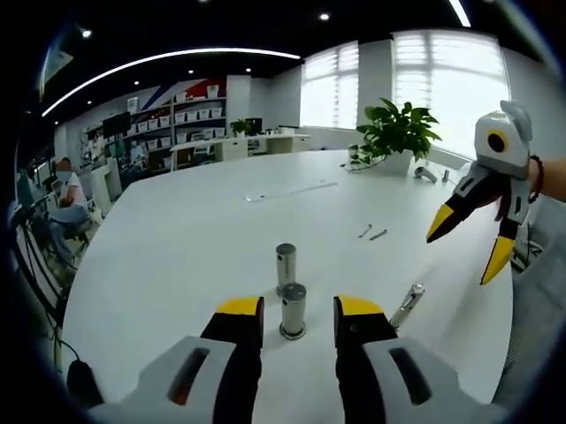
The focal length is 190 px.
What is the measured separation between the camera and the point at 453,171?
3.758 ft

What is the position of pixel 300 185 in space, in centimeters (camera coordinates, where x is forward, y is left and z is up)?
(55.3, -1.5, 8.7)

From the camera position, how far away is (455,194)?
0.163 meters

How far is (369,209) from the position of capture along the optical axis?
416mm

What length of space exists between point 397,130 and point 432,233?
2.277 ft

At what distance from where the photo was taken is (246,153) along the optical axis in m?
2.775

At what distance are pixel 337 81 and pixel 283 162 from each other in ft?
10.182

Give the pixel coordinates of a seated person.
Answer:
[66,199]

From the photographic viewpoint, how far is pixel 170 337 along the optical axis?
13.1 centimetres

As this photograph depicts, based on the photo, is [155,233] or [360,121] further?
[360,121]

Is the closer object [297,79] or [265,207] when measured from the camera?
[265,207]

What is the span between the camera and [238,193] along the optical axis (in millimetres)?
487

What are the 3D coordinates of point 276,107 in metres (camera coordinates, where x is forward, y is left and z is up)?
(4.605, 0.529, 3.028)

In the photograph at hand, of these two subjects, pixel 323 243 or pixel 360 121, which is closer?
pixel 323 243

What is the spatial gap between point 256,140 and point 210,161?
1.234 metres

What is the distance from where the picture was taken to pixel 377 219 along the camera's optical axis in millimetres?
373

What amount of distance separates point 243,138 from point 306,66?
255.1cm

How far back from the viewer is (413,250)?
0.898 feet
